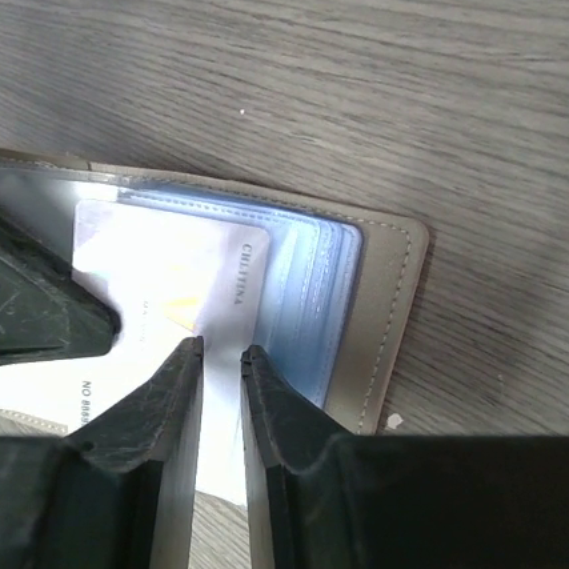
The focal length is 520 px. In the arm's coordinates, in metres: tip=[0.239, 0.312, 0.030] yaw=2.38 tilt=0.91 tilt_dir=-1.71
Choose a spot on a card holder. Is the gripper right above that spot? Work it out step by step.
Card holder: at (395, 239)
Spot straight below the gripper: (224, 352)
Gap right in the picture ≈ 0.043 m
Gap up in the picture ≈ 0.034 m
Picture right, in the arm's axes = (cos(yaw), sin(yaw)) = (cos(2.38), sin(2.38)) = (-0.724, 0.690)
Picture up, in the arm's axes = (-sin(yaw), cos(yaw)) = (-0.690, -0.724)
Move = gap right * picture right + gap up * picture up = 0.043 * (-0.724, 0.690) + 0.034 * (-0.690, -0.724) = (-0.055, 0.005) m
Goal = tip + move = (0.239, 0.312) + (-0.055, 0.005) = (0.184, 0.317) m
Length of the move = sqrt((-0.055)^2 + 0.005^2) = 0.055 m
Lined up (within 0.02 m)? 0.055 >= 0.02, so no
